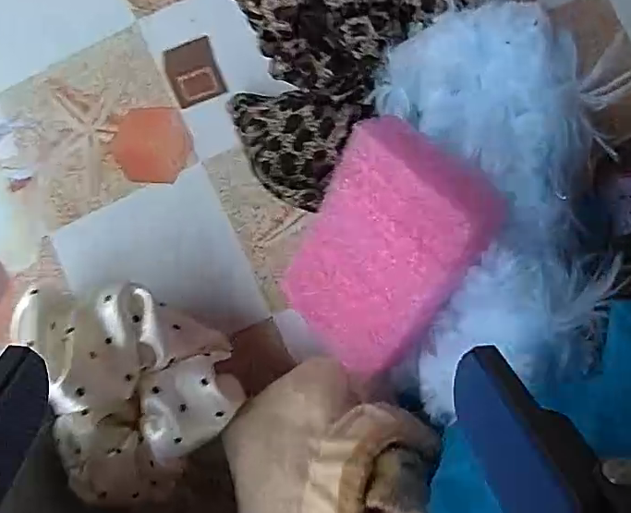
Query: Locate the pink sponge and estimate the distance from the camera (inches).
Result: <389, 241>, 6.0 in
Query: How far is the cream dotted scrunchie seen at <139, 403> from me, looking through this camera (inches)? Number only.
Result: 6.7
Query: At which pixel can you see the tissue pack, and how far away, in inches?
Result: not in the image
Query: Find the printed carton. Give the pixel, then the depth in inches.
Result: not in view
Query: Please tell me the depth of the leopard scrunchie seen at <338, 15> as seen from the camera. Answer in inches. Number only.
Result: 6.6
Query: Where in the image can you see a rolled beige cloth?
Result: <324, 463>
